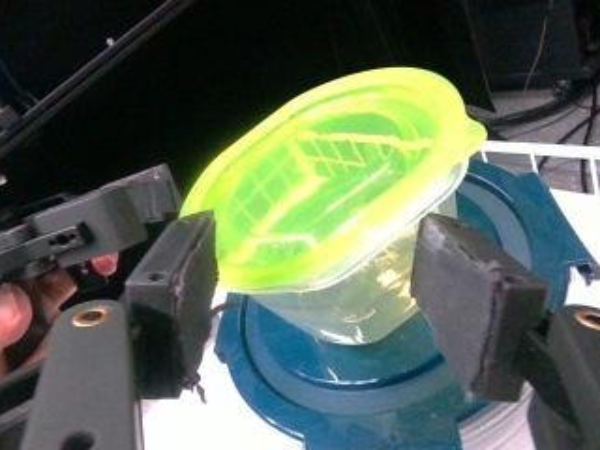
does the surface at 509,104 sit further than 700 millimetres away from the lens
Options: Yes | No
Yes
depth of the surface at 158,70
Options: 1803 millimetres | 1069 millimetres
1069 millimetres
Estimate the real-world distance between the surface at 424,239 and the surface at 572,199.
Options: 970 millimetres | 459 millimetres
459 millimetres
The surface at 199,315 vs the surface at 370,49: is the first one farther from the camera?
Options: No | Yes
No
